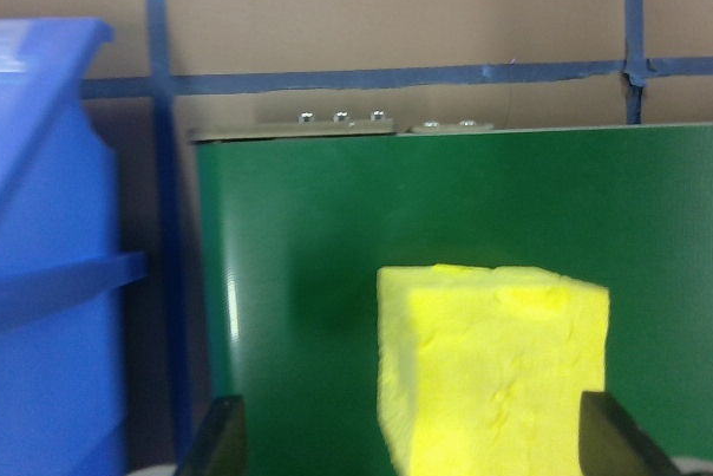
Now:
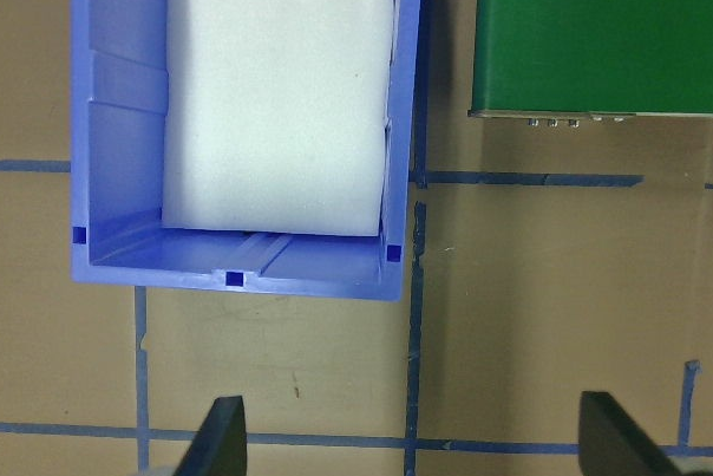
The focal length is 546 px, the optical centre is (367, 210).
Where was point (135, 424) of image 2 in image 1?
out of view
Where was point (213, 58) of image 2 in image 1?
out of view
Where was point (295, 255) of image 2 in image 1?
out of view
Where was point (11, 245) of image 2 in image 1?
out of view
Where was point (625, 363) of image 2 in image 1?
out of view
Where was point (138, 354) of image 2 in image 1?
out of view
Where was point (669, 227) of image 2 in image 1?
out of view
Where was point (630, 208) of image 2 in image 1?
out of view
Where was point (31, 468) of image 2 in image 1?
out of view
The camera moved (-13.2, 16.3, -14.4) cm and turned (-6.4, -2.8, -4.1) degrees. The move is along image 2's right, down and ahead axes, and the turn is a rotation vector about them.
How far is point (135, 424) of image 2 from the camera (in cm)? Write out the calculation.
Same point in image 1: out of view, so can't triangulate
Estimated depth ≈ 49.8 cm
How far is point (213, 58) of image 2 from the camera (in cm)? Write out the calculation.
Same point in image 1: out of view, so can't triangulate
Estimated depth ≈ 42.3 cm
